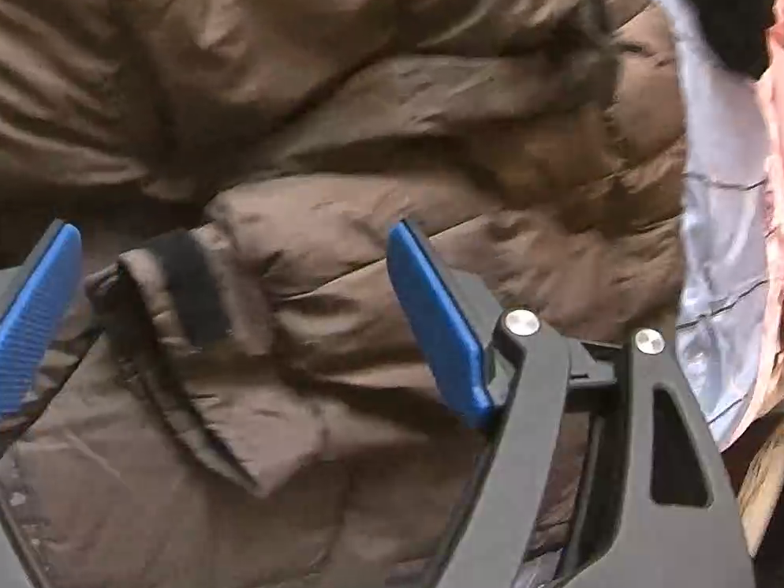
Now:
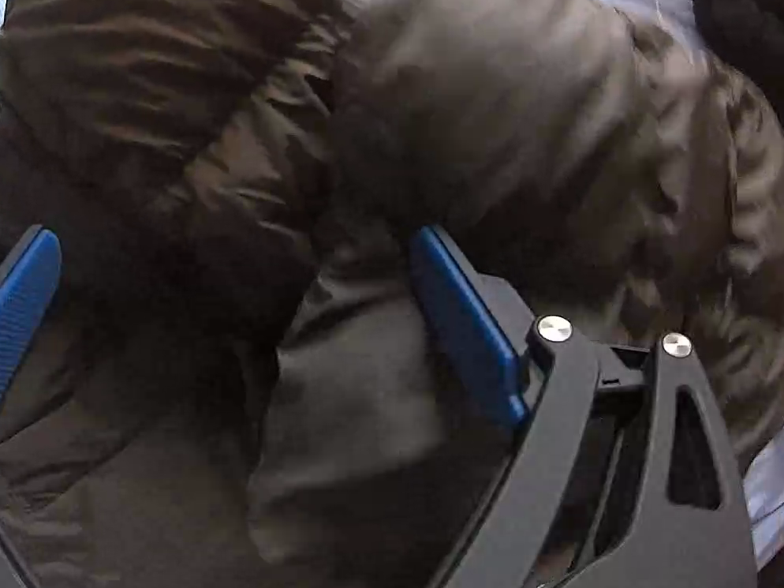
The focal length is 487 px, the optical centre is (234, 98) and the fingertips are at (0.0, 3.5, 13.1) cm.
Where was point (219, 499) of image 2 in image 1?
[157, 441]
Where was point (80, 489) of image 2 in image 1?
[20, 453]
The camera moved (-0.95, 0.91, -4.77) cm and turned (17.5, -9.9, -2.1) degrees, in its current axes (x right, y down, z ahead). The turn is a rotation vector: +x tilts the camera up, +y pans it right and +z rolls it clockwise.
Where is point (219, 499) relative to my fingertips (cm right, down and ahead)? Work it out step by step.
Same point in image 1: (157, 441)
Lens distortion: too large to triangulate
Depth ≈ 16.2 cm
Right of the camera ≈ -0.7 cm
Down from the camera ≈ 18.0 cm
From the fingertips = (right, down, depth) - fingertips = (-0.7, 18.0, 16.2) - (0.0, 3.5, 13.1) = (-0.7, 14.5, 3.1) cm
Between the fingers? no
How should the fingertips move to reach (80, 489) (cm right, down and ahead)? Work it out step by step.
Same point in image 1: (20, 453)
Lens distortion: noticeable, but triangulation still works here
Without the rotation = (20, 453) rotated by (-17.5, 9.9, 2.1) degrees = (43, 702)
Disparity in y = 702 - 489 = 213 px
Pixels from centre = 702 - 98 = 604 px
Depth = (focal length * move down - pixels from centre * move ahead) / disparity = (487 * 0.91 - 604 * (-4.77)) / 213 = (443.17 - (-2881.08)) / 213 = 3324.25 / 213 = 15.6 cm
Right of the camera ≈ -6.9 cm
Down from the camera ≈ 17.5 cm
From the fingertips = (right, down, depth) - fingertips = (-6.9, 17.5, 15.6) - (0.0, 3.5, 13.1) = (-6.9, 14.0, 2.5) cm
Between the fingers? no
